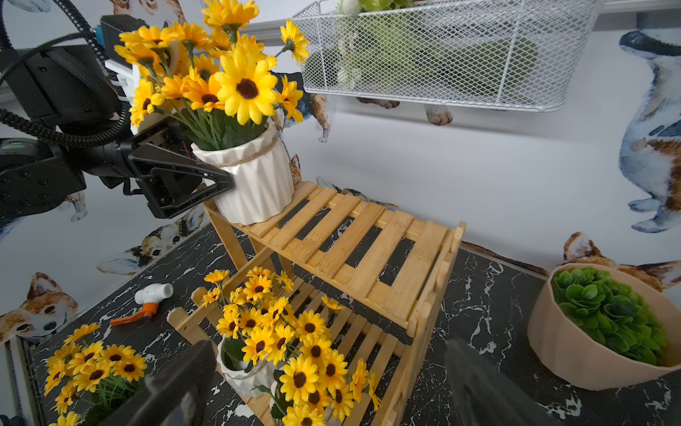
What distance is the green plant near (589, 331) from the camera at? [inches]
The camera is 11.9 in from the green plant near (589, 331).
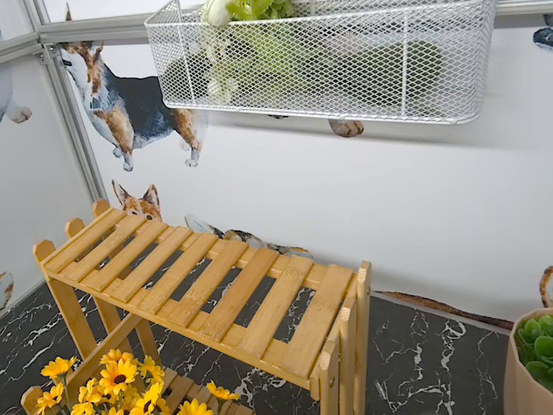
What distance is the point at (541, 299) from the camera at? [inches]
The camera is 24.4 in from the point at (541, 299).
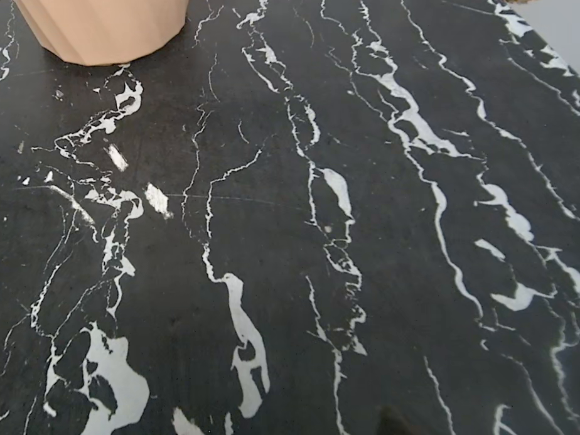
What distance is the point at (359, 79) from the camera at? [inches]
The camera is 10.2 in from the point at (359, 79).
